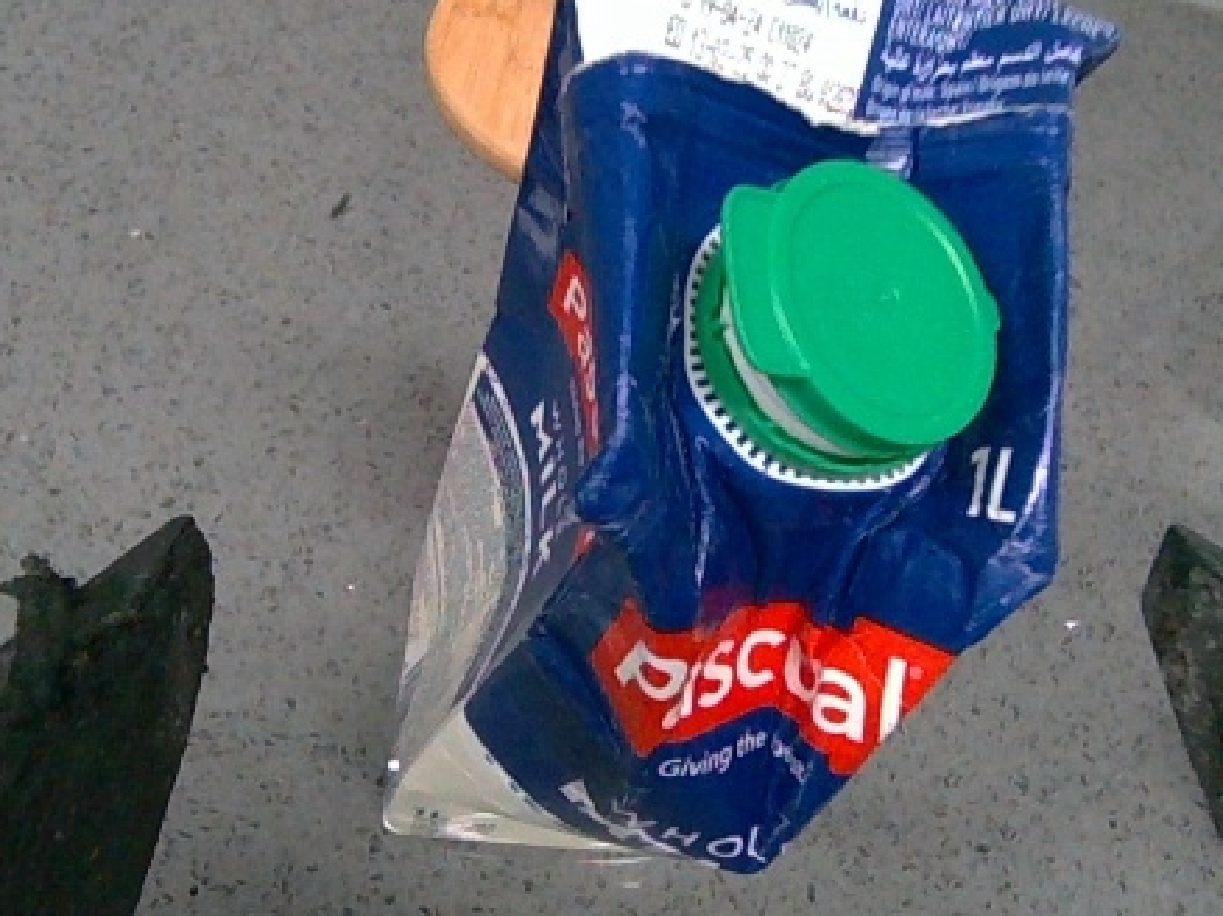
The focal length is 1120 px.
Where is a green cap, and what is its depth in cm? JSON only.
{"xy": [861, 300], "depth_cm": 10.9}
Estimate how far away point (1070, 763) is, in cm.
30.1
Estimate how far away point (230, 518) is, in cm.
29.4
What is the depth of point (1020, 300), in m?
0.118
